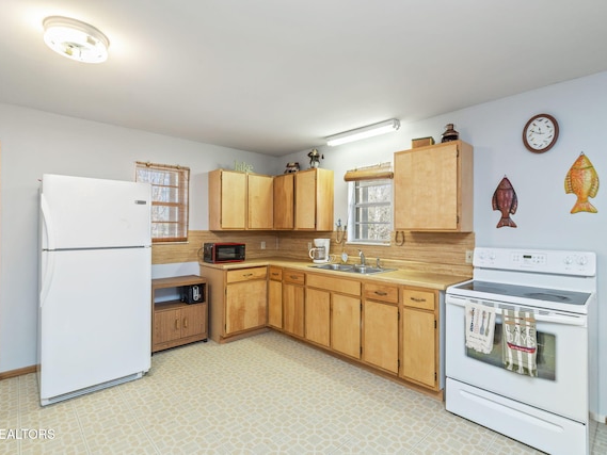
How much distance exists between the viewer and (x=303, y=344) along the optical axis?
391 centimetres

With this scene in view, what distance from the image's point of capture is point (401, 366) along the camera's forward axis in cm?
285

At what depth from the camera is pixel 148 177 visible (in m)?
3.93

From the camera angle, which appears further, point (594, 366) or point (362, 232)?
point (362, 232)

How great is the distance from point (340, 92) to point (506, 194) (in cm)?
167

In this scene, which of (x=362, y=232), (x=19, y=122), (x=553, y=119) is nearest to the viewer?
(x=553, y=119)

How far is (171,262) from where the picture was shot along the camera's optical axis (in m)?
4.07

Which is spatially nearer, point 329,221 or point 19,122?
point 19,122

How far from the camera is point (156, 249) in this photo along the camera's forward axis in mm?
3939

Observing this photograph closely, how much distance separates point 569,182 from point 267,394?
9.61ft

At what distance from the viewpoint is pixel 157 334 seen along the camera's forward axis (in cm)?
356

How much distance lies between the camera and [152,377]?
3038 mm

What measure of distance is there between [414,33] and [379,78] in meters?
0.58

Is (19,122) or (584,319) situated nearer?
(584,319)

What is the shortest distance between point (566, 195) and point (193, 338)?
3920 mm

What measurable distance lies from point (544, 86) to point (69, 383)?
4500mm

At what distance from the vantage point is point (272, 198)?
15.6 feet

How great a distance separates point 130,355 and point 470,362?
2840 millimetres

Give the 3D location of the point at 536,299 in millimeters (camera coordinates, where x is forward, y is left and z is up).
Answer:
(2122, -1501, -468)

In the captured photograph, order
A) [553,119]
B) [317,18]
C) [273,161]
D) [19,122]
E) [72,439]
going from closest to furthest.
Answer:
1. [317,18]
2. [72,439]
3. [553,119]
4. [19,122]
5. [273,161]

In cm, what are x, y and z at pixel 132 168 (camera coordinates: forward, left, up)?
(377, 199, 69)

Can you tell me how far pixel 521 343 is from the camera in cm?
210

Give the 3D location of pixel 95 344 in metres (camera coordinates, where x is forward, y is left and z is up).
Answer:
(2.74, 1.77, -0.99)
